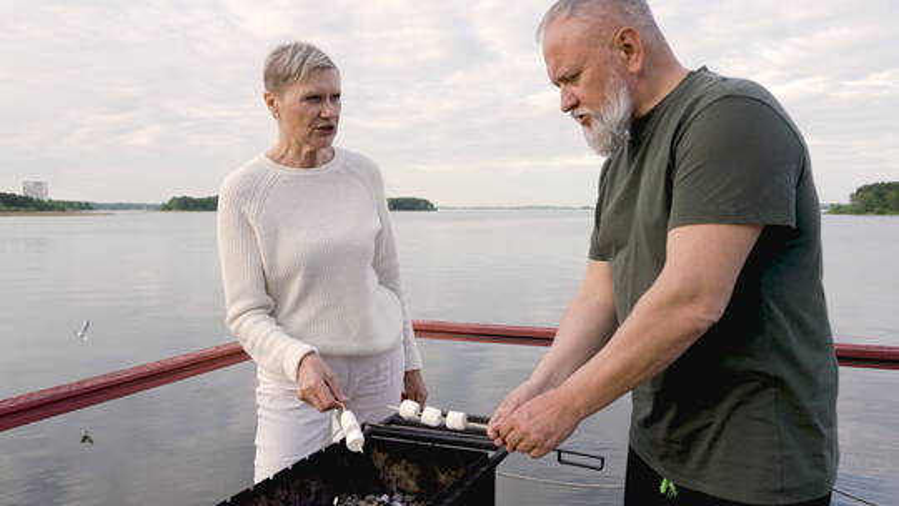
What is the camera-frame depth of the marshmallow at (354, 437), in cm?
175.2
